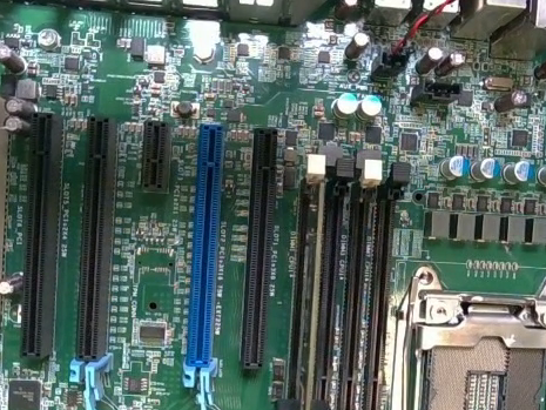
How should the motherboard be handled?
Hold it by its edges and avoid touching the contacts or components.
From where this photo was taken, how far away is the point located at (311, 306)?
177 millimeters.
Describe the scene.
A green computer motherboard fills the view, with a row of long expansion slots on the left, one of them blue and the others black. Memory slots with black and white latches stand to the right of them. A metal-framed processor socket is at the lower right, and capacitors and a red wire are near the top.
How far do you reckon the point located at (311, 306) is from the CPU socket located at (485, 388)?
81 millimeters.
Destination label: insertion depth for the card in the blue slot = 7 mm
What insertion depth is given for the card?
The given insertion depth is 7 mm.
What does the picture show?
It shows a close view of a green computer motherboard with expansion slots, memory slots and part of a processor socket.
